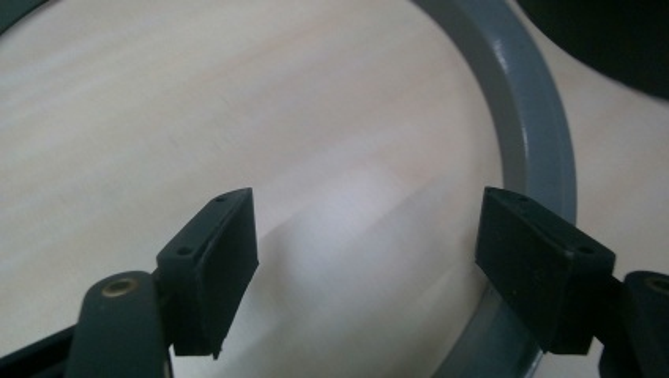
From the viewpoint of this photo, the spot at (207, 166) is 5 inches away.
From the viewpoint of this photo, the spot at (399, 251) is 5 inches away.
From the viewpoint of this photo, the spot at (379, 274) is 5 inches away.
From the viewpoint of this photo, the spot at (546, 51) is 6 inches away.
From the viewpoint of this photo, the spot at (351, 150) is 5 inches away.
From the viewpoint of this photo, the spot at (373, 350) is 4 inches away.
